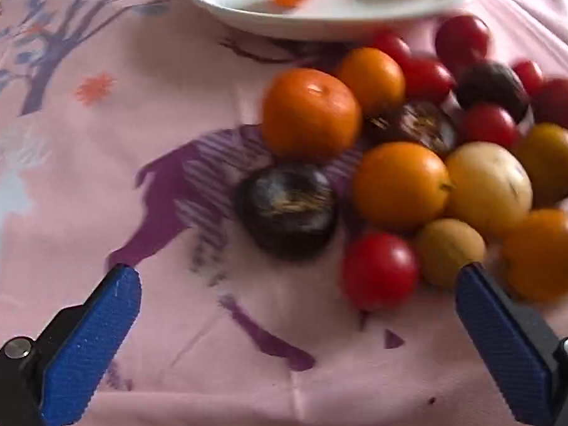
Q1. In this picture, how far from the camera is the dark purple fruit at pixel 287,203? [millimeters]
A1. About 155 mm from the camera.

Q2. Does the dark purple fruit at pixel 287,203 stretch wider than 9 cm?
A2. no

